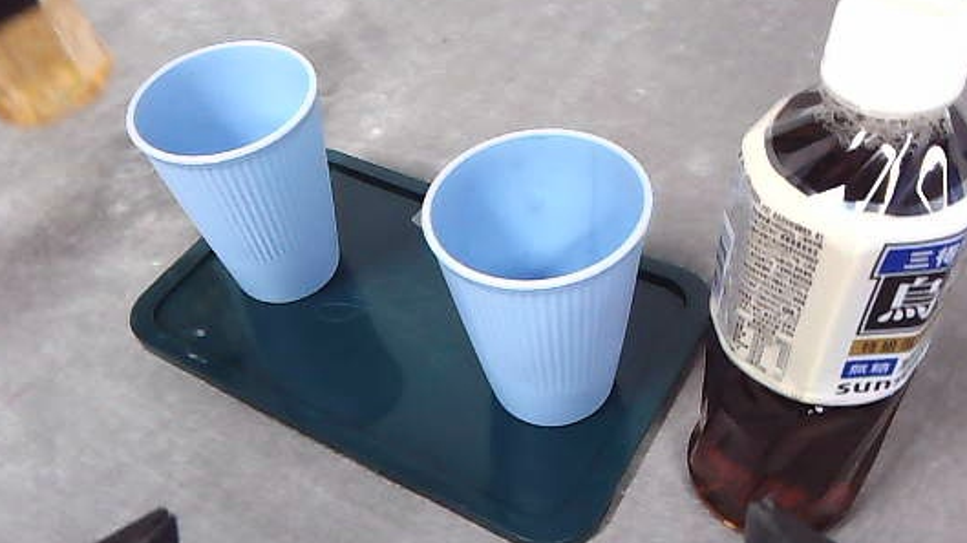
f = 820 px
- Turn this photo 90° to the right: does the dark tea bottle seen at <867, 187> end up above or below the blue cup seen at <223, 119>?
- below
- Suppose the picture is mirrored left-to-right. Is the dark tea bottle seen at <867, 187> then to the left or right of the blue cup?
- left
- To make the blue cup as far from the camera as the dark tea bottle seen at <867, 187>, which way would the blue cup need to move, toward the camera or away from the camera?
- toward the camera
